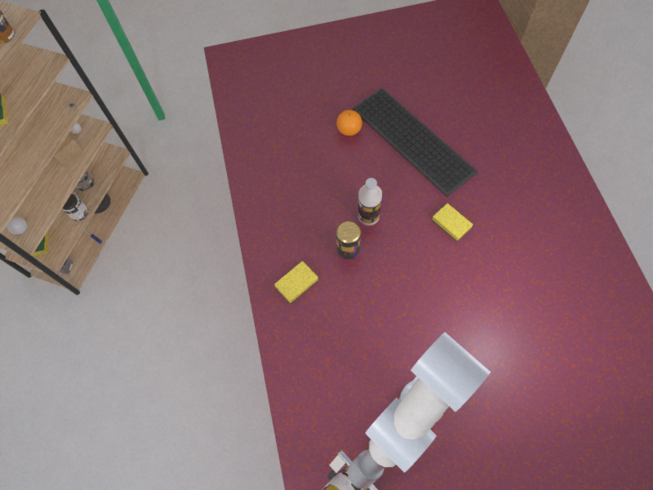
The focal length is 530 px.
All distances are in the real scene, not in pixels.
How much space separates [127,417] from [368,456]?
132.5 cm

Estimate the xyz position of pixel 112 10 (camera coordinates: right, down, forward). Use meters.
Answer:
(-0.816, -0.894, 2.004)

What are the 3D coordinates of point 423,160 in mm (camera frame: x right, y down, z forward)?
(298, -260, 1619)

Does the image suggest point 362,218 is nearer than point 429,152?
Yes

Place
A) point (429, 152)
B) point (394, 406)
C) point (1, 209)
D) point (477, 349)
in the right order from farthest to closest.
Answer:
point (1, 209) → point (429, 152) → point (477, 349) → point (394, 406)

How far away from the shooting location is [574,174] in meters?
1.598

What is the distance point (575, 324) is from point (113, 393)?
165.6 cm

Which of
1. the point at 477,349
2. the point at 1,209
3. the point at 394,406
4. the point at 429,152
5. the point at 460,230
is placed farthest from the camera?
the point at 1,209

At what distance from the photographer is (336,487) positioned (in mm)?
1123

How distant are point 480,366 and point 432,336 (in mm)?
585

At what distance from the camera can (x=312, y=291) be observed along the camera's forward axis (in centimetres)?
147.3

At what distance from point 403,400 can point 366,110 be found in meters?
1.072

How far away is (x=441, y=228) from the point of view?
1533mm

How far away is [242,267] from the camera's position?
88.11 inches

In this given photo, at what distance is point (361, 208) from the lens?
4.863 feet

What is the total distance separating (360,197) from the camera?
144.0 centimetres

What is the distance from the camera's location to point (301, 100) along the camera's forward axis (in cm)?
175.4

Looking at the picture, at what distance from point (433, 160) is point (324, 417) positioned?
824 millimetres

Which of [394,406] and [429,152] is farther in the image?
[429,152]

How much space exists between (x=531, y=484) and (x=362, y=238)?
0.758m

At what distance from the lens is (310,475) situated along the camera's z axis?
1.276 metres

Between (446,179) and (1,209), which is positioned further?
(1,209)

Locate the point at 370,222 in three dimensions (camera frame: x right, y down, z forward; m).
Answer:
(0.130, -0.065, 1.535)
